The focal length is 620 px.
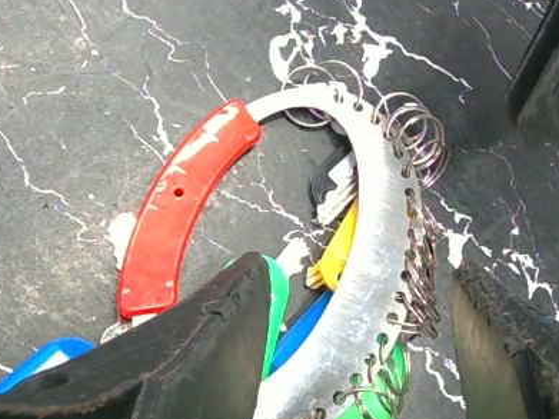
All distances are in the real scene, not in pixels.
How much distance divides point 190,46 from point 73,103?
46 mm

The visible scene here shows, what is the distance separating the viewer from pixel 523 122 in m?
0.195

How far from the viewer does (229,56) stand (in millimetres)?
233

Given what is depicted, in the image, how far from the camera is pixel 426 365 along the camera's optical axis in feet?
0.733

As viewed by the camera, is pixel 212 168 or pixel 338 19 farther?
pixel 338 19

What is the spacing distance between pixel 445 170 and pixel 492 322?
158mm

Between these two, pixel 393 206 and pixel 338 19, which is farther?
pixel 338 19

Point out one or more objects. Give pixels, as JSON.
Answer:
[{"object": "keyring", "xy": [373, 223]}]

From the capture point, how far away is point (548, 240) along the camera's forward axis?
0.833 feet

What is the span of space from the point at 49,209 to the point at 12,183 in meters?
0.013

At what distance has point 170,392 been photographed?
0.078 metres

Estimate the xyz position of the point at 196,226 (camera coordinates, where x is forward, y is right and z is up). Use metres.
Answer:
(0.213, -0.027, -0.006)

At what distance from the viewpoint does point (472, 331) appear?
0.113 metres

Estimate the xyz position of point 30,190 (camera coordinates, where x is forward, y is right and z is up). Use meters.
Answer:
(0.202, -0.075, 0.006)

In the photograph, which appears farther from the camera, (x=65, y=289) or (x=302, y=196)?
(x=302, y=196)

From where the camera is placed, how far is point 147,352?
0.297 ft

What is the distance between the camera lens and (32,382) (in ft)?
0.267

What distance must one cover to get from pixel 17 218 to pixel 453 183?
0.158 m
